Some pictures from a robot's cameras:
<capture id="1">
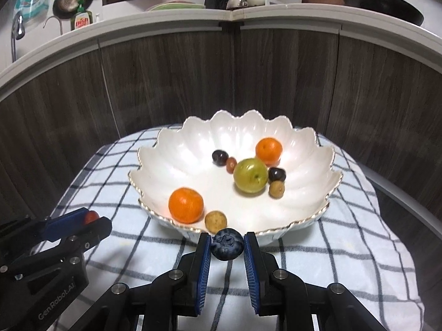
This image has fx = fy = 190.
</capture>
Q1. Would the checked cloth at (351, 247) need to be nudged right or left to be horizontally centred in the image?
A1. left

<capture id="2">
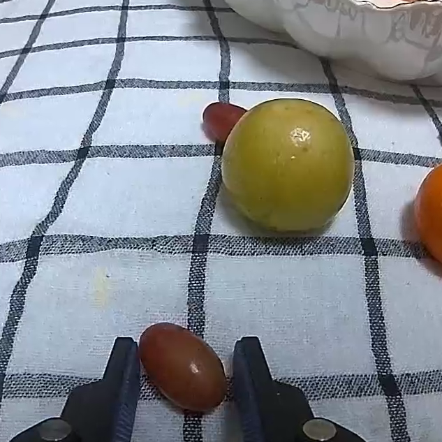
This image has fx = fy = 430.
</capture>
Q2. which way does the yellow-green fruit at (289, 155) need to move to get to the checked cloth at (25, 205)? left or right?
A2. left

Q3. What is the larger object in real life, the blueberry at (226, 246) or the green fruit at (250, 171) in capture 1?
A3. the green fruit

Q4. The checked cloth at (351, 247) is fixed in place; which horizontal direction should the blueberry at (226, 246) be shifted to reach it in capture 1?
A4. right

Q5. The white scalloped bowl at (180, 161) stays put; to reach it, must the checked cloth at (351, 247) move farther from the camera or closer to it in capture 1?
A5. farther

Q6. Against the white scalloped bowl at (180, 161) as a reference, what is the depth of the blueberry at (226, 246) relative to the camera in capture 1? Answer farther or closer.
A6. closer

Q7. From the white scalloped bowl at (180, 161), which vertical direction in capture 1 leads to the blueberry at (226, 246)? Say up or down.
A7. down

